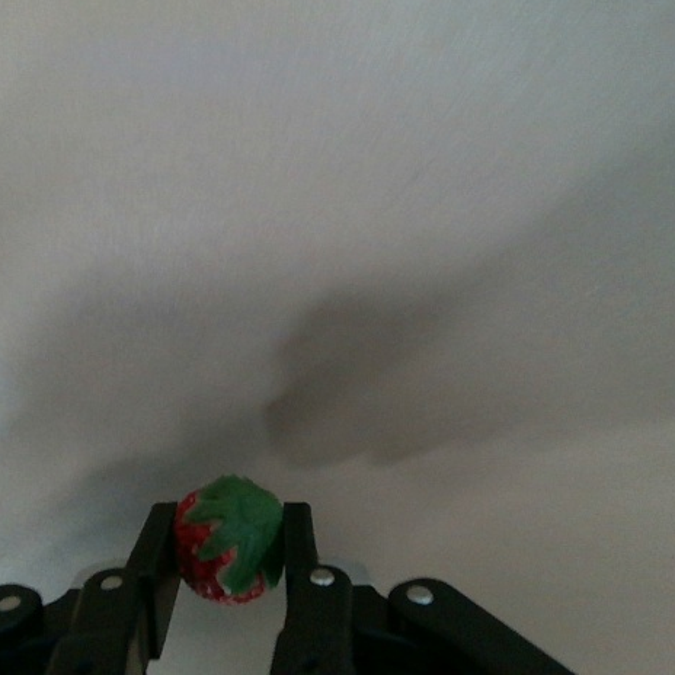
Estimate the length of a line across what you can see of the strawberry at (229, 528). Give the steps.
Actual size ≈ 3.3 cm
Endpoints: (229, 474), (229, 602)
Size in pixels = 602 − 474 = 128 px
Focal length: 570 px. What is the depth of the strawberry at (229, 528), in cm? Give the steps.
Distance = focal length × actual size / size in pixels = 570 × 3.3 / 128 = 14.7 cm
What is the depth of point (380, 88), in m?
0.16
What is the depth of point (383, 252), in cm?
17.2
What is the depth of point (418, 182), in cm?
16.4
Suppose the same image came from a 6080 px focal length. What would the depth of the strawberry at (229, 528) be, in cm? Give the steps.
Distance = focal length × actual size / size in pixels = 6080 × 3.3 / 128 = 156.8 cm
